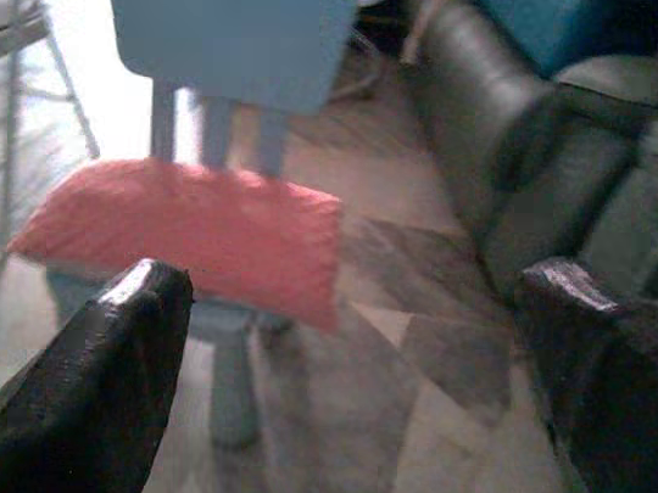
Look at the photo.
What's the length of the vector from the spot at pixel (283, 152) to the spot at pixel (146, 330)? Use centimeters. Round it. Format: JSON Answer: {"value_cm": 73}
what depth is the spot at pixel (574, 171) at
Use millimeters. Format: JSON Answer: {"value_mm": 866}
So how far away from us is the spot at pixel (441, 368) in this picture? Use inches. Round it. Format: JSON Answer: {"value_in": 40}
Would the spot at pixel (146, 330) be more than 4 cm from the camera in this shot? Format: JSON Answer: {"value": true}
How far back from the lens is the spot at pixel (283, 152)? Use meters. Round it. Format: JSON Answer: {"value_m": 0.78}
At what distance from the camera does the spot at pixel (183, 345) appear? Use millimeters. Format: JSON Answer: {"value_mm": 100}
